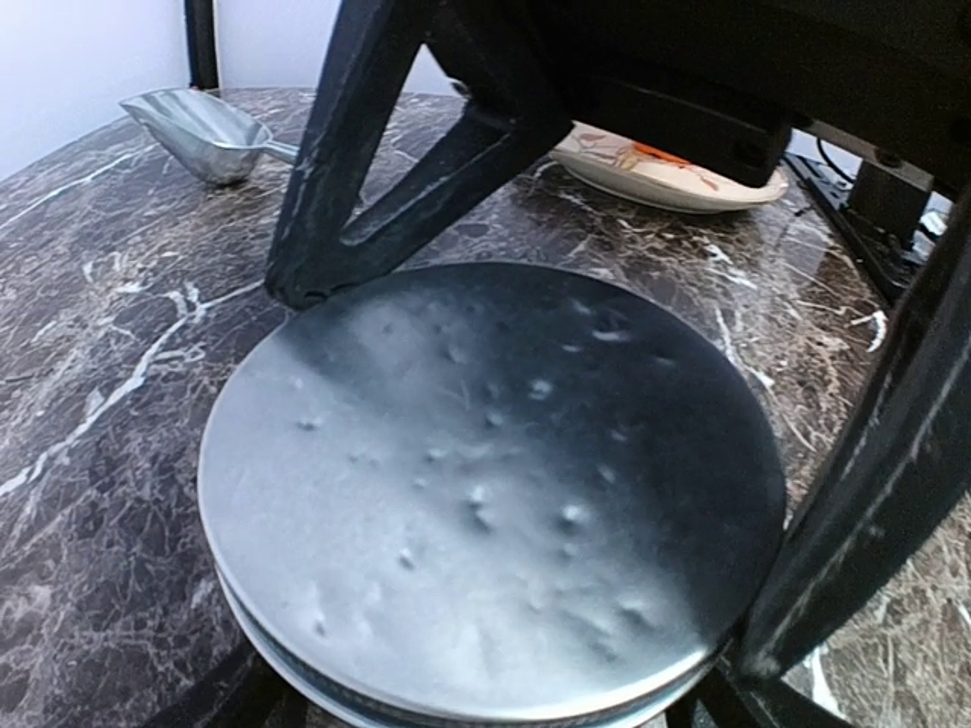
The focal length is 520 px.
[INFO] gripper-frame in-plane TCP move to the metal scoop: Left: 163 mm / up: 105 mm
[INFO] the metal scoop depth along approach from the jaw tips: 244 mm
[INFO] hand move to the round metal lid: Right: 0 mm / up: 49 mm / back: 14 mm
